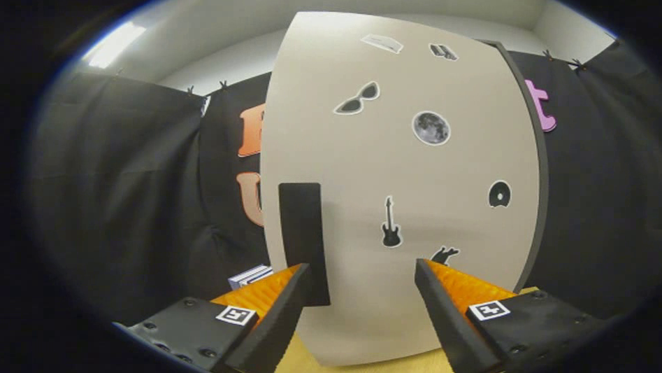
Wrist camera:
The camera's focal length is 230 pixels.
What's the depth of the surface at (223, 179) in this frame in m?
1.081
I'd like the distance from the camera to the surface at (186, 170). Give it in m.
1.076
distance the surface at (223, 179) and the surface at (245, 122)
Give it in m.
0.346
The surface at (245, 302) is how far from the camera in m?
0.098
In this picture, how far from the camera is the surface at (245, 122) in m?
1.088
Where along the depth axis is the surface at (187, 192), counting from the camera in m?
1.057
